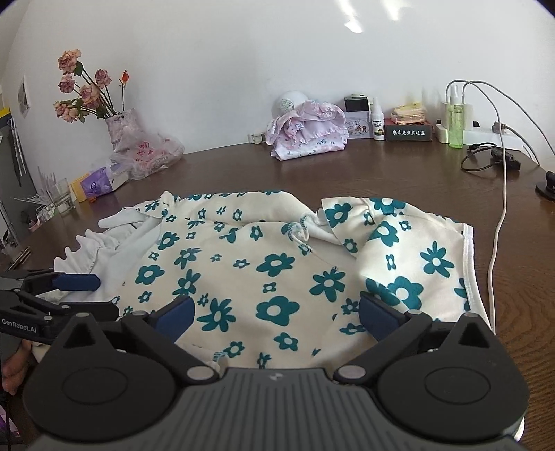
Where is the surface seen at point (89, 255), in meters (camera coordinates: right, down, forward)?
(-0.265, 0.028, 0.296)

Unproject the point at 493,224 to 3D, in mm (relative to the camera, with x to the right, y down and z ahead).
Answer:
(225, -11, 201)

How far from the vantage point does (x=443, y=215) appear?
0.235 meters

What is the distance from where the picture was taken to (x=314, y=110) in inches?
17.96

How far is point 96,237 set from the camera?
32.4cm

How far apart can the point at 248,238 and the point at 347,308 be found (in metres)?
0.125

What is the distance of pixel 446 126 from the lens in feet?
1.388

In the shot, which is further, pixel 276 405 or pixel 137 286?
pixel 137 286

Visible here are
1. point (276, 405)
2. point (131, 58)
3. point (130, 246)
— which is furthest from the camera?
point (131, 58)

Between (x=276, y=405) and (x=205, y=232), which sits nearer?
(x=276, y=405)

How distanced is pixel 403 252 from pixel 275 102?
2.019 ft

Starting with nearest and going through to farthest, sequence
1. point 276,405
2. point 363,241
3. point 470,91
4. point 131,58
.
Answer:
point 276,405, point 363,241, point 470,91, point 131,58

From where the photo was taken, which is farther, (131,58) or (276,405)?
(131,58)

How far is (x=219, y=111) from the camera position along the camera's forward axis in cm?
72.7

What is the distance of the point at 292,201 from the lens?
0.771ft

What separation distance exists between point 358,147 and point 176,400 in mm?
524

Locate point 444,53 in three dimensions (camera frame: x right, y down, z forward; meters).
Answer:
(0.395, -0.430, 0.401)

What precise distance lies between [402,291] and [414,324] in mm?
77

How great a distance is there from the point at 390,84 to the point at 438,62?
5.78 inches

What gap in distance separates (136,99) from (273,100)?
1.915 feet

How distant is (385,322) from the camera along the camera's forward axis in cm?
10.2

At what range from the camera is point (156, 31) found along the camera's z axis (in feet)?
2.002

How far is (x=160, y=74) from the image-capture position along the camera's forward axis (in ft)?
2.333
